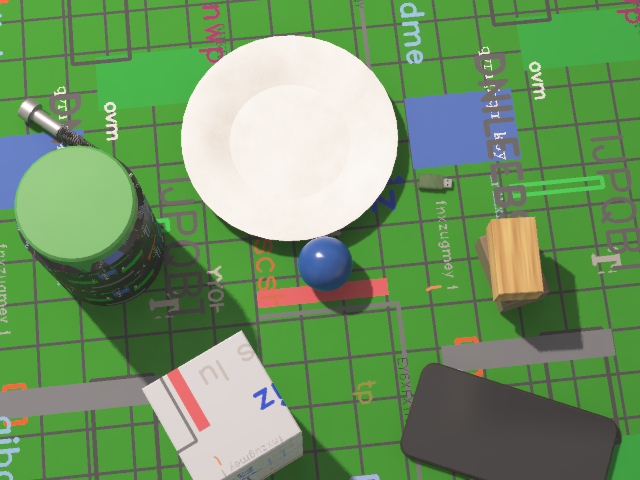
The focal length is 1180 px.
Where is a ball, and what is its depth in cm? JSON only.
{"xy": [325, 264], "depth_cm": 89.6}
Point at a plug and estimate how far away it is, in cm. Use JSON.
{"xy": [434, 182], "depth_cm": 95.1}
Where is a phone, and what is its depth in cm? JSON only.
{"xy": [503, 431], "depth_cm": 90.0}
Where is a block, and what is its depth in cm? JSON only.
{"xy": [514, 259], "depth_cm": 88.1}
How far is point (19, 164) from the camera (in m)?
0.96
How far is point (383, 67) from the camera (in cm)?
98.1
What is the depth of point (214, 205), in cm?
93.2
